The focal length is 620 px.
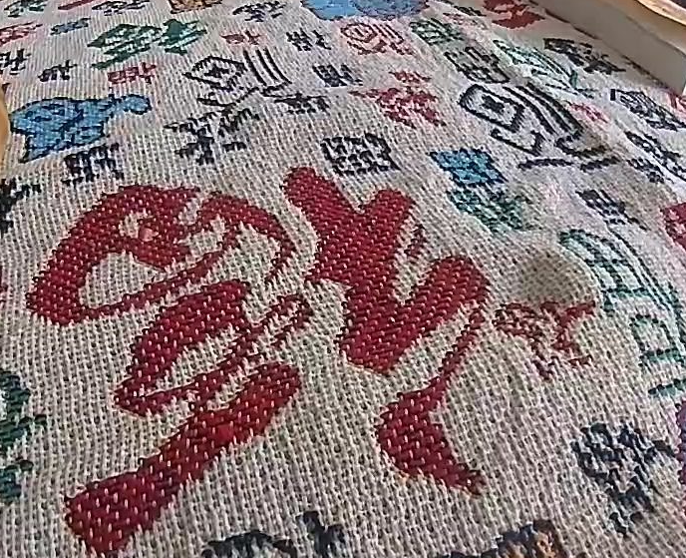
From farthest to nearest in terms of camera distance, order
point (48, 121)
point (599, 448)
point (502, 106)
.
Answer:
1. point (502, 106)
2. point (48, 121)
3. point (599, 448)

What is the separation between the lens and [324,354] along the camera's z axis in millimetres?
145

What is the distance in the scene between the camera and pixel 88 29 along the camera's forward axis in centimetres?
30.7

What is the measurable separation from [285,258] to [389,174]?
0.188 feet

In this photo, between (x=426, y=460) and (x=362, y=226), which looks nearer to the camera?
(x=426, y=460)

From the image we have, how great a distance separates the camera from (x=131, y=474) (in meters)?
0.12

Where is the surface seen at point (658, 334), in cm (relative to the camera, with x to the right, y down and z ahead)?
(9.1, 1.2, 16.0)

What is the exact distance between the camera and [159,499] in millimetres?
113

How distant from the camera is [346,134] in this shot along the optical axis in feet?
0.71

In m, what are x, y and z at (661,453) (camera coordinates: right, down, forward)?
(0.080, 0.039, 0.133)

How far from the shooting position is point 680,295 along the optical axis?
17.6 centimetres

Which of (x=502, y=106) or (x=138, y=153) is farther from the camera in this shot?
(x=502, y=106)

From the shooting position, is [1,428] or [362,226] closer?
[1,428]

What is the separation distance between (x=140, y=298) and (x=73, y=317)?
0.060ft

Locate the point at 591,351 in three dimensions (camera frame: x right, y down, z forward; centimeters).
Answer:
(6.5, 1.7, 15.1)

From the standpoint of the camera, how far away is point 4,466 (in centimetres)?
11.5

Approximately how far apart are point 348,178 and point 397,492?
0.372 ft

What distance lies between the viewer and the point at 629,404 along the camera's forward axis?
5.54 inches

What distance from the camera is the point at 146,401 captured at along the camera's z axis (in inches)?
5.17

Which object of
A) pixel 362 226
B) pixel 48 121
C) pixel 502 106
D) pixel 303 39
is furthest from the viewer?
pixel 303 39

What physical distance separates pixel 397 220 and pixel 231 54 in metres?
0.14

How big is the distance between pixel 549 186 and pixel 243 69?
0.14 m

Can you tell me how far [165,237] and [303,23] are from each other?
0.601ft
